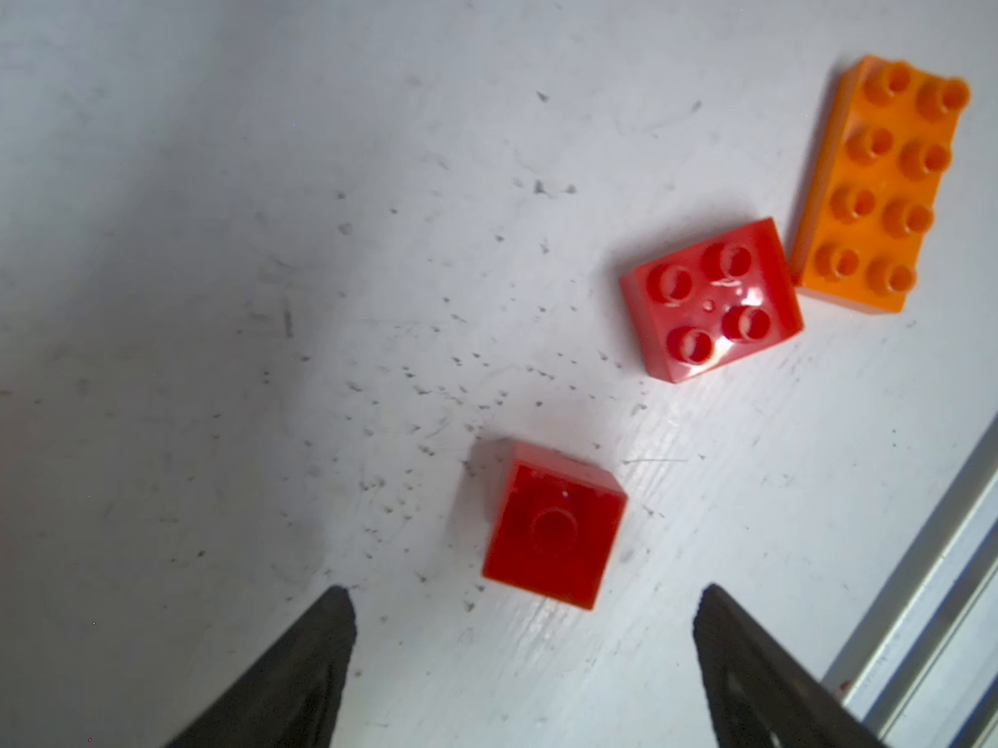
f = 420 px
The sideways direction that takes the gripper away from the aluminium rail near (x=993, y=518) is left.
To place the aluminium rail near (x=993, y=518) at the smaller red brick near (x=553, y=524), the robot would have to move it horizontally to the left in the image.
